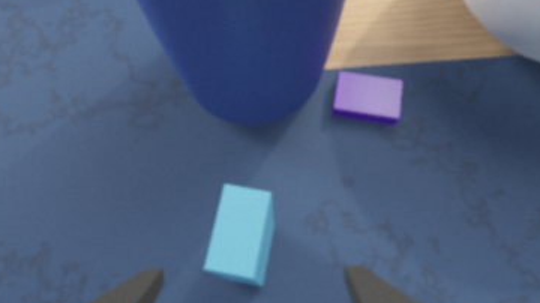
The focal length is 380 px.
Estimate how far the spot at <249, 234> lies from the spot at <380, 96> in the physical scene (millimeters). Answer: 180
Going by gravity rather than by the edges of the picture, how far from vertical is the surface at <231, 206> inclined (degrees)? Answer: 90
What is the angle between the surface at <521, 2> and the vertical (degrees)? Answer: 5
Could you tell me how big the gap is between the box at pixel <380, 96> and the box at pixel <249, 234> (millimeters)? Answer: 105
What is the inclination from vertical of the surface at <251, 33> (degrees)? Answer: 1
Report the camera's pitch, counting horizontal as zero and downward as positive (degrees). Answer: 68
